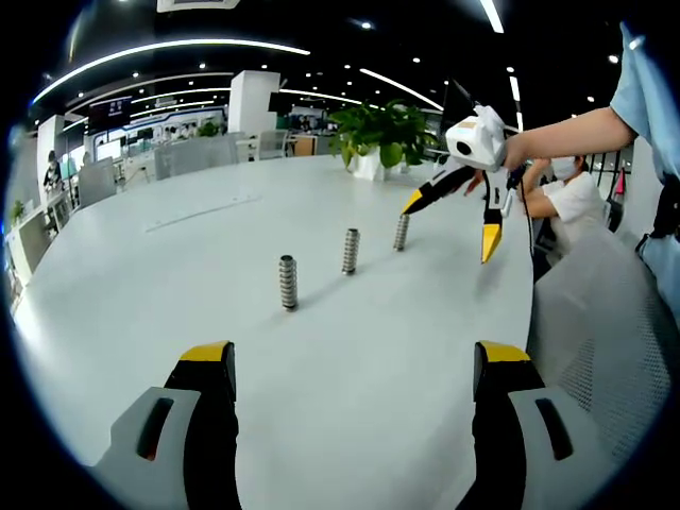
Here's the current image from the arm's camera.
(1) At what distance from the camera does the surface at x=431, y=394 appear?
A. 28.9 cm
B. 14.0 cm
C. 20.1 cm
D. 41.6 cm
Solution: B
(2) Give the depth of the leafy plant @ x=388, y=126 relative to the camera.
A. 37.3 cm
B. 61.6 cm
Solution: B
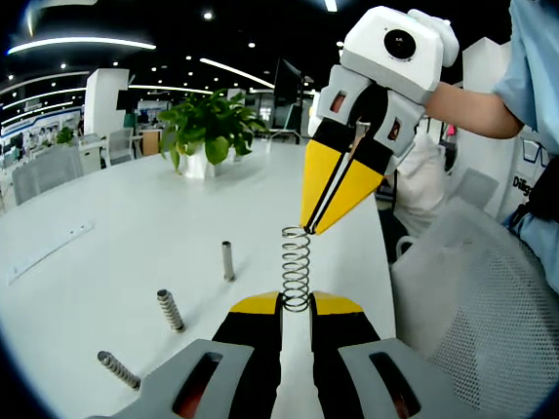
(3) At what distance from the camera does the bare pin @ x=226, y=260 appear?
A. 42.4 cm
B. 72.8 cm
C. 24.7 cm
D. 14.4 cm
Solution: C
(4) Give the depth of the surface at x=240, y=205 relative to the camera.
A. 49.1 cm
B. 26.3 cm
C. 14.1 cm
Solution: A
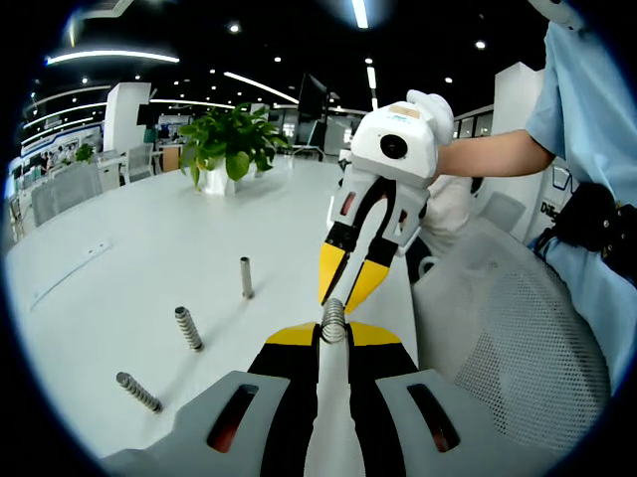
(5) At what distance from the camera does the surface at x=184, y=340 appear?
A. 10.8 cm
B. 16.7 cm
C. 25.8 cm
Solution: B
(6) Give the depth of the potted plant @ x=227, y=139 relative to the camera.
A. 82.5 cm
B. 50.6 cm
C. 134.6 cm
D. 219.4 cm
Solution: B
